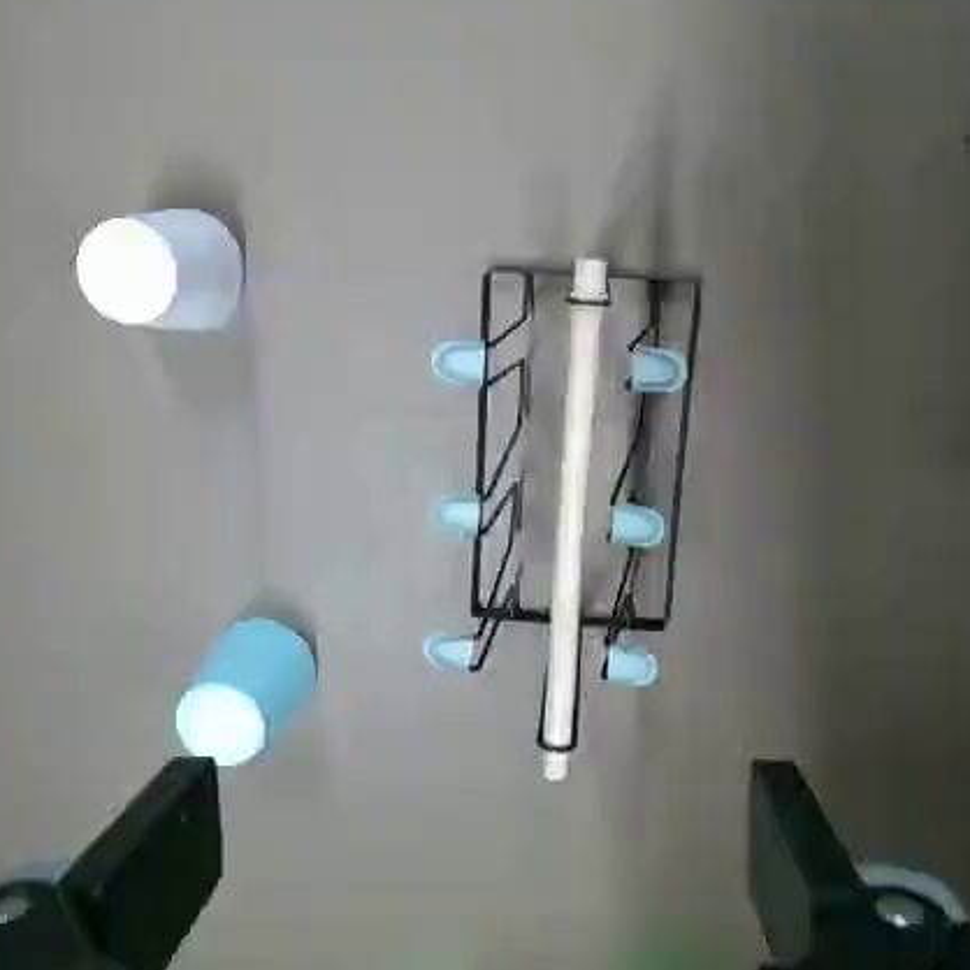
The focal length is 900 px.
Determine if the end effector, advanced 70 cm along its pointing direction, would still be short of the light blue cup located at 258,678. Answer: Nope.
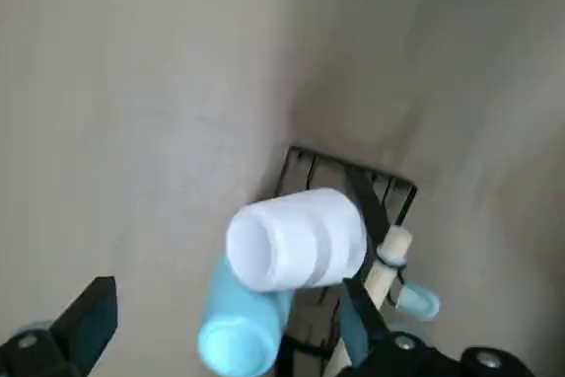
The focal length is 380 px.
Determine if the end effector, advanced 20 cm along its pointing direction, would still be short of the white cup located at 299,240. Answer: Nope.
